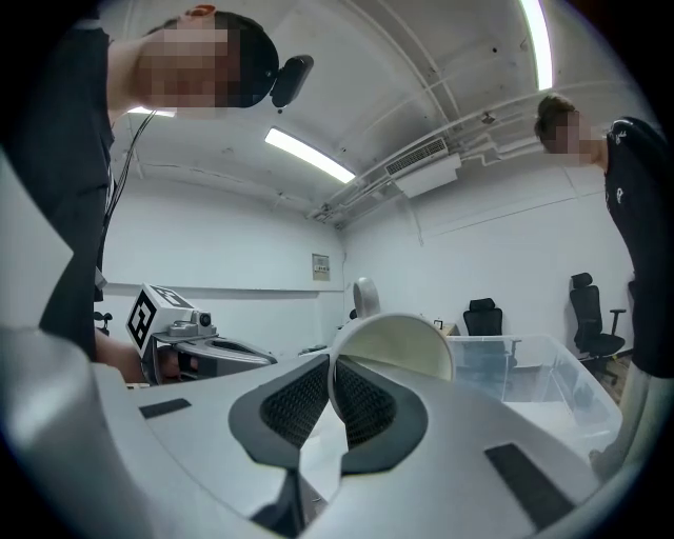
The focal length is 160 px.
camera-to-point at 258,260 minus camera-to-point at 455,290? In meters, please. Answer in JSON. Answer: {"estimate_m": 0.40}
How far away does the point at 193,212 sit from the point where this was shot? In meters, please. Answer in JSON. Answer: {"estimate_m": 1.78}
What is the distance between the camera and the point at 451,191? In meters, please. Answer in JSON. Answer: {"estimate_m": 2.04}
What is the Euclidean distance between the point at 258,260 and the point at 459,232? In meters, please. Answer in JSON. Answer: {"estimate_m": 3.11}
